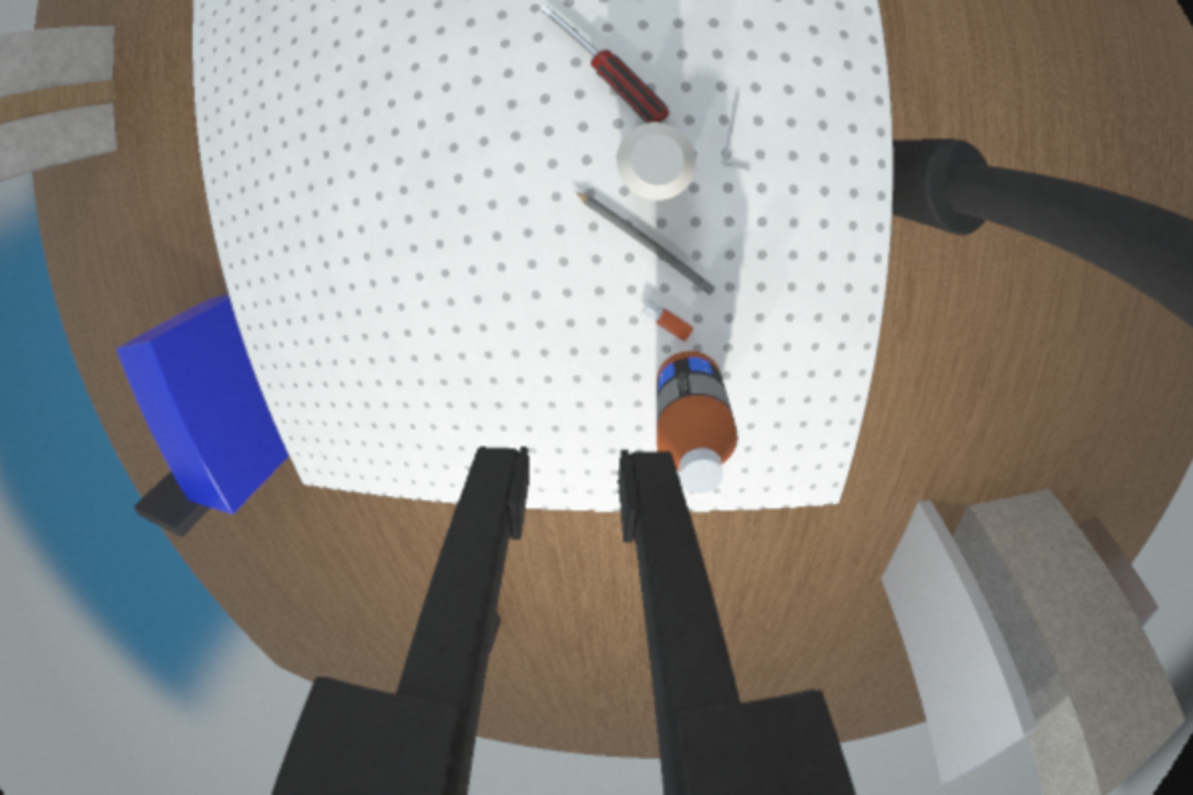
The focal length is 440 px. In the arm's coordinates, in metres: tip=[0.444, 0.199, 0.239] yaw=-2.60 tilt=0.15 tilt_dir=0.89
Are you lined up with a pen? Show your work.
Pen: pixel (645, 241)
Spot straight below the gripper: (629, 246)
Error right in the image: about 0.013 m
Error up in the image: about 0.006 m
Image right, in the arm's axes = (cos(yaw), sin(yaw)) = (cos(-2.60), sin(-2.60)) = (-0.857, -0.516)
Image up, in the arm's axes = (-sin(yaw), cos(yaw)) = (0.516, -0.857)
Move = error right * image right + error up * image up = 0.013 * (-0.857, -0.516) + 0.006 * (0.516, -0.857) = (-0.008, -0.012) m
Target = tip + move = (0.444, 0.199) + (-0.008, -0.012) = (0.436, 0.187) m
Length of the move = sqrt((-0.008)^2 + (-0.012)^2) = 0.014 m
Lined up (within 0.02 m)? 0.014 < 0.02, so yes
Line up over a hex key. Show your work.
Hex key: pixel (732, 135)
Spot straight below the gripper: (629, 246)
Error right in the image: about 0.078 m
Error up in the image: about 0.103 m
Image right, in the arm's axes = (cos(yaw), sin(yaw)) = (cos(-2.60), sin(-2.60)) = (-0.857, -0.516)
Image up, in the arm's axes = (-sin(yaw), cos(yaw)) = (0.516, -0.857)
Move = error right * image right + error up * image up = 0.078 * (-0.857, -0.516) + 0.103 * (0.516, -0.857) = (-0.014, -0.129) m
Target = tip + move = (0.444, 0.199) + (-0.014, -0.129) = (0.430, 0.070) m
Length of the move = sqrt((-0.014)^2 + (-0.129)^2) = 0.130 m
Lined up before the move (within 0.02 m)? 0.130 >= 0.02, so no
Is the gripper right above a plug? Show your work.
Plug: pixel (667, 322)
Spot straight below the gripper: (629, 246)
Error right in the image: about 0.038 m
Error up in the image: about -0.061 m
Image right, in the arm's axes = (cos(yaw), sin(yaw)) = (cos(-2.60), sin(-2.60)) = (-0.857, -0.516)
Image up, in the arm's axes = (-sin(yaw), cos(yaw)) = (0.516, -0.857)
Move = error right * image right + error up * image up = 0.038 * (-0.857, -0.516) + (-0.061) * (0.516, -0.857) = (-0.064, 0.033) m
Target = tip + move = (0.444, 0.199) + (-0.064, 0.033) = (0.380, 0.232) m
Length of the move = sqrt((-0.064)^2 + 0.033^2) = 0.072 m
Lined up (within 0.02 m)? 0.072 >= 0.02, so no
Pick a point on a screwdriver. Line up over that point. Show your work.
Screwdriver: pixel (617, 75)
Spot straight below the gripper: (629, 246)
Error right in the image: about -0.016 m
Error up in the image: about 0.143 m
Image right, in the arm's axes = (cos(yaw), sin(yaw)) = (cos(-2.60), sin(-2.60)) = (-0.857, -0.516)
Image up, in the arm's axes = (-sin(yaw), cos(yaw)) = (0.516, -0.857)
Move = error right * image right + error up * image up = -0.016 * (-0.857, -0.516) + 0.143 * (0.516, -0.857) = (0.087, -0.114) m
Target = tip + move = (0.444, 0.199) + (0.087, -0.114) = (0.531, 0.085) m
Length of the move = sqrt(0.087^2 + (-0.114)^2) = 0.143 m
Lined up before the move (within 0.02 m)? 0.143 >= 0.02, so no
